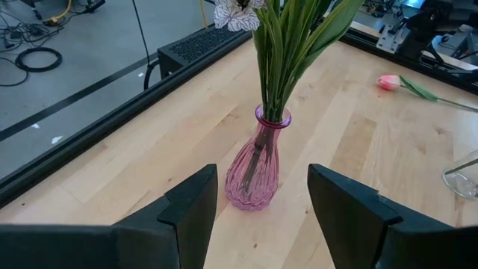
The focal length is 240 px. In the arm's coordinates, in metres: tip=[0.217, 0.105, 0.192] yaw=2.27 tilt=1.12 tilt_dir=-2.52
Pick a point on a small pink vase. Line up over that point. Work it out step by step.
Small pink vase: at (258, 168)
Where the gripper would land: below the image
Error right in the image: about 0.027 m
Error up in the image: about 0.104 m
Image right, in the arm's axes = (cos(yaw), sin(yaw)) = (cos(2.27), sin(2.27)) = (-0.644, 0.765)
Image up, in the arm's axes = (-sin(yaw), cos(yaw)) = (-0.765, -0.644)
Move = error right * image right + error up * image up = 0.027 * (-0.644, 0.765) + 0.104 * (-0.765, -0.644) = (-0.097, -0.046) m
New position = tip + move = (0.217, 0.105) + (-0.097, -0.046) = (0.120, 0.059) m
Distance to move = sqrt((-0.097)^2 + (-0.046)^2) = 0.107 m
Lined up before moving (within 0.02 m)? 0.107 >= 0.02, so no
